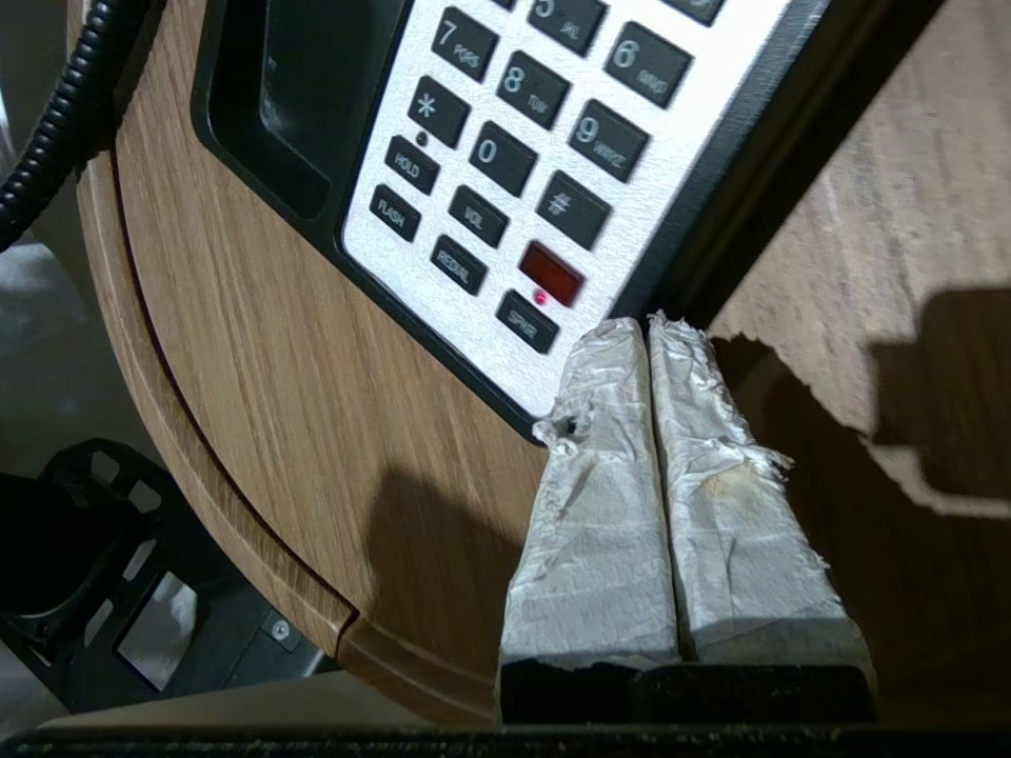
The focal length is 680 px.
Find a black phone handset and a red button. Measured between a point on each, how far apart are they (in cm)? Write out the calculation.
Black phone handset: pixel (79, 114), depth: about 24.9 cm
Red button: pixel (542, 266), depth: about 14.5 cm
Difference in the image plane: about 19.4 cm
Depth difference = 24.9 - 14.5 = 10.4 cm
Distance = sqrt(difference in the image plane^2 + depth difference^2) = sqrt(19.4^2 + 10.4^2) = 22.0 cm
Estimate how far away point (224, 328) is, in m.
0.25
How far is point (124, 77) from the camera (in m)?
0.25
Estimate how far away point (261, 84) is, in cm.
19.6
